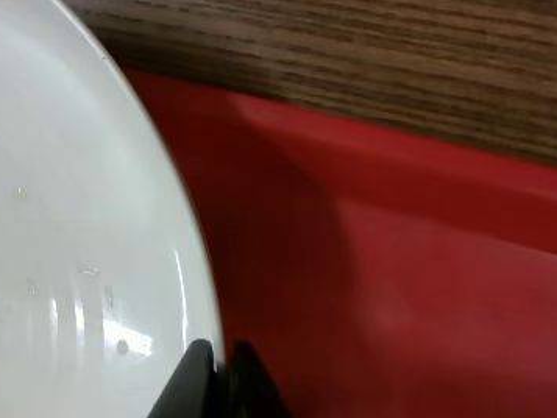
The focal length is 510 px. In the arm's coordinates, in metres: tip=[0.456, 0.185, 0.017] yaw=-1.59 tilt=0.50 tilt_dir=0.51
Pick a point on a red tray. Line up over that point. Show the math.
Red tray: at (470, 294)
Where the gripper would land: (246, 329)
Offset right in the picture ~ 0.047 m
Offset up in the picture ~ 0.012 m
Picture right, in the arm's axes = (cos(yaw), sin(yaw)) = (cos(-1.59), sin(-1.59)) = (-0.019, -1.000)
Picture up, in the arm's axes = (-sin(yaw), cos(yaw)) = (1.000, -0.019)
Move = offset right * picture right + offset up * picture up = 0.047 * (-0.019, -1.000) + 0.012 * (1.000, -0.019) = (0.011, -0.047) m
Goal = tip + move = (0.456, 0.185) + (0.011, -0.047) = (0.467, 0.138) m
Length of the move = sqrt(0.011**2 + (-0.047)**2) = 0.048 m
Already lined up (within 0.02 m)? 0.048 >= 0.02, so no
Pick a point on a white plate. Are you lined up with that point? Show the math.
White plate: at (5, 283)
Where the gripper would land: (246, 329)
Offset right in the picture ~ -0.058 m
Offset up in the picture ~ 0.009 m
Picture right, in the arm's axes = (cos(yaw), sin(yaw)) = (cos(-1.59), sin(-1.59)) = (-0.019, -1.000)
Picture up, in the arm's axes = (-sin(yaw), cos(yaw)) = (1.000, -0.019)
Move = offset right * picture right + offset up * picture up = -0.058 * (-0.019, -1.000) + 0.009 * (1.000, -0.019) = (0.010, 0.058) m
Goal = tip + move = (0.456, 0.185) + (0.010, 0.058) = (0.466, 0.243) m
Length of the move = sqrt(0.010**2 + 0.058**2) = 0.059 m
Lined up (within 0.02 m)? 0.059 >= 0.02, so no
